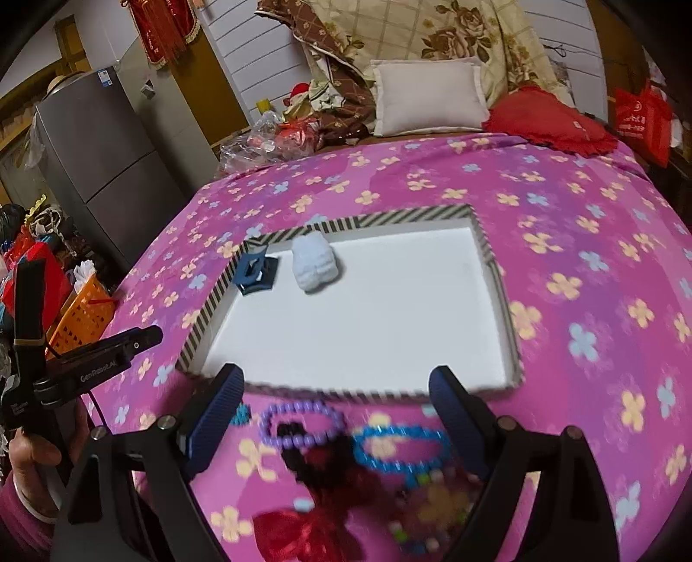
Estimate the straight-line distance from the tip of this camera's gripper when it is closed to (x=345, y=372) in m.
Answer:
0.104

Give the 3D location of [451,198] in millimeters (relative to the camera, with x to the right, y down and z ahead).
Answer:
(181, -150, 358)

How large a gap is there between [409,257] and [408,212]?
0.058m

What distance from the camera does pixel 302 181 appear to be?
0.593 meters

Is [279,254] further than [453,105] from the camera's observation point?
No

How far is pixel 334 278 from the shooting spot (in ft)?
1.032

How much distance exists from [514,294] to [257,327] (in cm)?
28.4

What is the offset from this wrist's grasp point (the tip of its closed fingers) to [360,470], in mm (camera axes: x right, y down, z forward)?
(18, 89, 30)

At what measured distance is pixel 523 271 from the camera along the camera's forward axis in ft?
0.757

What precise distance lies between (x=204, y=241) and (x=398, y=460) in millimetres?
584

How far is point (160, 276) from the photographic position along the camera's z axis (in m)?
0.528

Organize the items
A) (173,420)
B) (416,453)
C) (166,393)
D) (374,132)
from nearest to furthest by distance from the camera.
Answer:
(173,420) < (416,453) < (166,393) < (374,132)

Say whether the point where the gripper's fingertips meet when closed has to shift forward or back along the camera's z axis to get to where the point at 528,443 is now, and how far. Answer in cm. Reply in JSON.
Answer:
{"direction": "back", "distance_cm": 7.5}

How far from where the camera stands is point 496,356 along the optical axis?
187 millimetres

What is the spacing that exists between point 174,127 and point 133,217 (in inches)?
27.76

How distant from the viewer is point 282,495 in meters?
0.167

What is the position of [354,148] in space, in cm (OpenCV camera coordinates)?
(5.6, -40.9, 65.5)

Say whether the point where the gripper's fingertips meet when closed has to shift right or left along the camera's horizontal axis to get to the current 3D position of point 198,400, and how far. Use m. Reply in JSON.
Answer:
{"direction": "left", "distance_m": 0.050}

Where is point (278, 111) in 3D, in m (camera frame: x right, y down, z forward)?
(-0.268, -0.900, 1.042)

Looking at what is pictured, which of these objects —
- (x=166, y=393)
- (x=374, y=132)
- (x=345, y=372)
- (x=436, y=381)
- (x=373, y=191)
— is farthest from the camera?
(x=374, y=132)

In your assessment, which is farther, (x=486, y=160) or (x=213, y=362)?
(x=486, y=160)

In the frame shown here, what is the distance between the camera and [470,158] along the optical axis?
0.427m

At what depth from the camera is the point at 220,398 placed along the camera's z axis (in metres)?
0.088

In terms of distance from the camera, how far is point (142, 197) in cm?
108.6

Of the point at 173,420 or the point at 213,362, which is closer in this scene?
the point at 173,420

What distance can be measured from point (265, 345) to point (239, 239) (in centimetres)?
26.6

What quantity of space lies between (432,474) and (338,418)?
0.285ft
